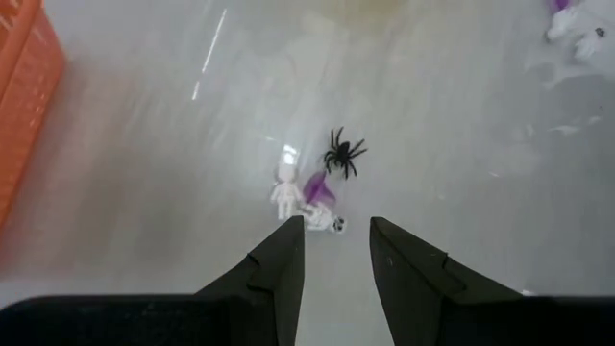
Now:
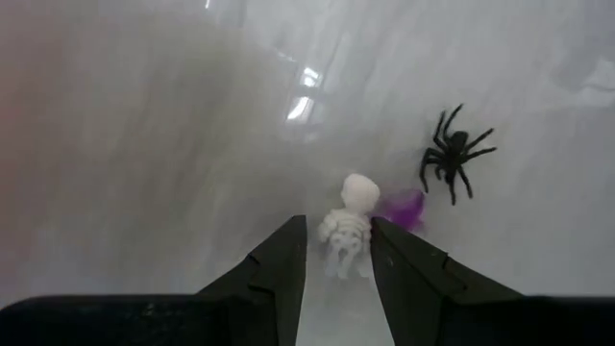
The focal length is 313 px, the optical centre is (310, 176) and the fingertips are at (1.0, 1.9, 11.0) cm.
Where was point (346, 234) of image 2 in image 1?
[284, 194]
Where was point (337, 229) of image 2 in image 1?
[279, 193]
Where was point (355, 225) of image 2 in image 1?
[288, 189]
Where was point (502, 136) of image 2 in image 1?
[370, 142]
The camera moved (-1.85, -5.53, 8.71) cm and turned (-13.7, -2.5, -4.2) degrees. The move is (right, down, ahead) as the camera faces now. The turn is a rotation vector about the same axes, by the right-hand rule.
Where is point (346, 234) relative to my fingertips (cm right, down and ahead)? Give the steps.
Match in image 1: (284, 194)
Lens distortion: small
Without the rotation = (284, 194) rotated by (13.7, 2.5, 4.2) degrees = (299, 117)
Shift in y = 117 - 234 = -117 px
Pixels from centre = 117 - 176 = -59 px
Depth = (focal length × move down - pixels from centre × move ahead) / shift = (313 × (-5.53) - (-59) × 8.71) / (-117) = (-1730.89 - (-513.89)) / (-117) = -1217 / (-117) = 10.4 cm
Right of the camera = (x - centre x) × depth / focal length = (346 - 310) × 10.4 / 313 = 1.2 cm
Down from the camera = (y - centre y) × depth / focal length = (234 - 176) × 10.4 / 313 = 1.9 cm
From the fingertips = (right, down, depth) - fingertips = (1.2, 1.9, 10.4) - (1.0, 1.9, 11.0) = (0.2, 0.0, -0.6) cm
Is that point where the fingertips would close? yes
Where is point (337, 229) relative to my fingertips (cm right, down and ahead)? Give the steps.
Match in image 1: (279, 193)
Lens distortion: small
Without the rotation = (279, 193) rotated by (13.7, 2.5, 4.2) degrees = (294, 116)
Shift in y = 116 - 229 = -113 px
Pixels from centre = 116 - 176 = -60 px
Depth = (focal length × move down - pixels from centre × move ahead) / shift = (313 × (-5.53) - (-60) × 8.71) / (-113) = (-1730.89 - (-522.6)) / (-113) = -1208.29 / (-113) = 10.7 cm
Right of the camera = (x - centre x) × depth / focal length = (337 - 310) × 10.7 / 313 = 0.9 cm
Down from the camera = (y - centre y) × depth / focal length = (229 - 176) × 10.7 / 313 = 1.8 cm
From the fingertips = (right, down, depth) - fingertips = (0.9, 1.8, 10.7) - (1.0, 1.9, 11.0) = (-0.1, -0.1, -0.3) cm
Is that point where the fingertips would close? yes
